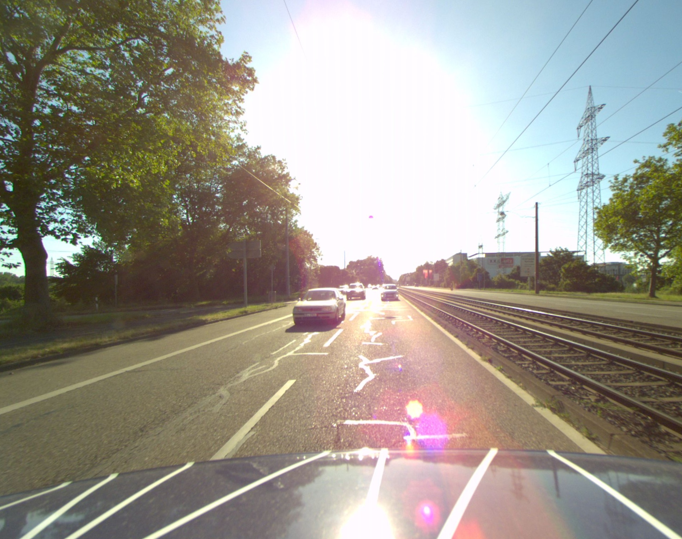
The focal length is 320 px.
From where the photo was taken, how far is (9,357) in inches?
331

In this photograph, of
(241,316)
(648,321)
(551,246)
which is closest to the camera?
(648,321)

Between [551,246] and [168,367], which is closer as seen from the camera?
[168,367]

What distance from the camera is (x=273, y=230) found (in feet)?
121

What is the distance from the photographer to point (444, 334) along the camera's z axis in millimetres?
9552

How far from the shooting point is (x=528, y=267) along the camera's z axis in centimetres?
4772

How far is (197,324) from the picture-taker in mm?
14146

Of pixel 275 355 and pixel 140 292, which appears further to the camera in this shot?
pixel 140 292

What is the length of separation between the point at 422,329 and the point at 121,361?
27.1ft

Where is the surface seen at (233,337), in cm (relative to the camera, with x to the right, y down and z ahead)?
(-343, 229, 1120)

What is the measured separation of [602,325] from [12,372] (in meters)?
16.7

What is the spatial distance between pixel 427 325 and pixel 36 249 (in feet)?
47.0

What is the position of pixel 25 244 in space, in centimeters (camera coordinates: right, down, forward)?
(-1020, -74, 1227)

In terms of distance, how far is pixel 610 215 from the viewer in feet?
83.8

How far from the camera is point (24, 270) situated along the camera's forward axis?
13.2 meters

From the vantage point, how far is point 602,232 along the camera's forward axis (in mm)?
26589

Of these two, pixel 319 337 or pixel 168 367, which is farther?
pixel 319 337

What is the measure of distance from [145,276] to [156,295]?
2531 millimetres

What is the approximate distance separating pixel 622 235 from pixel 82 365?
120ft

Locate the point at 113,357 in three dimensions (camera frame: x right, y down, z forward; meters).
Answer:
(-5.54, 2.24, 8.83)

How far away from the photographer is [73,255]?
43.3m

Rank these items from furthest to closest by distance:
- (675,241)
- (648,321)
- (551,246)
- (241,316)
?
1. (551,246)
2. (675,241)
3. (241,316)
4. (648,321)

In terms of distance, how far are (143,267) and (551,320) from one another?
35454mm
